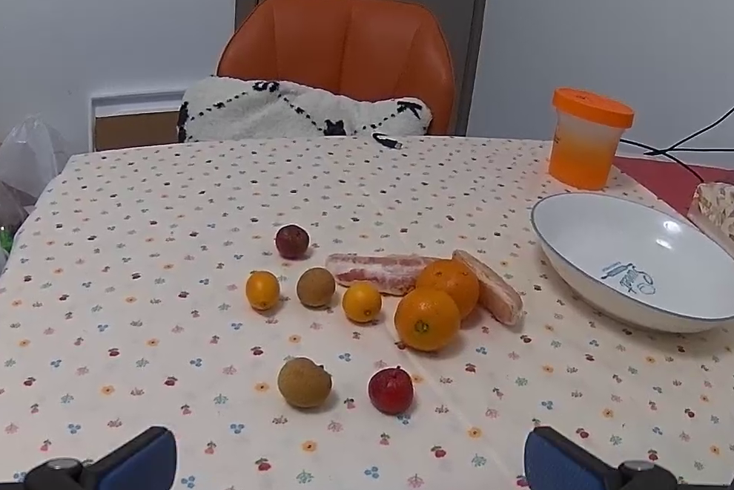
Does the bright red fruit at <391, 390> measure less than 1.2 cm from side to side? No
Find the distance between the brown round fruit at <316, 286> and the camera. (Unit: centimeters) 36.0 cm
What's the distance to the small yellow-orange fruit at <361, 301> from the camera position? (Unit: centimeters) 35.0 cm
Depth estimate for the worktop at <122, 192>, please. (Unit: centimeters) 50.0 cm
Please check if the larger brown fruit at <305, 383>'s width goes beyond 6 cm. No
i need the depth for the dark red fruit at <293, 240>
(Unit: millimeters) 408 mm
